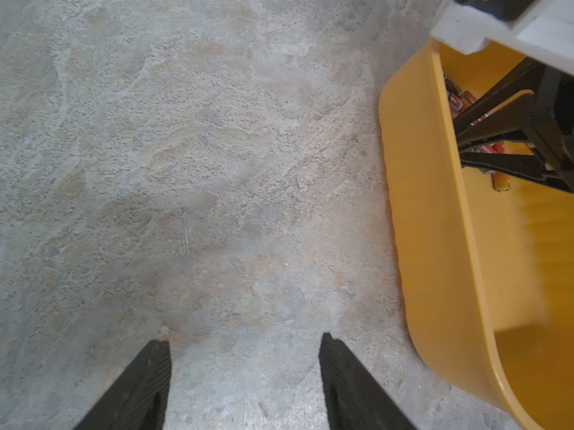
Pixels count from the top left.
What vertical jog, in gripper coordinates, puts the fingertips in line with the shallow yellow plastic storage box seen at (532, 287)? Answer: down by 0.089 metres
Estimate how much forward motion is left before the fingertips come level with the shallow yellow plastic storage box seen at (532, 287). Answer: 0.112 metres
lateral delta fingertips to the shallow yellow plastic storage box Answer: right by 0.234 metres
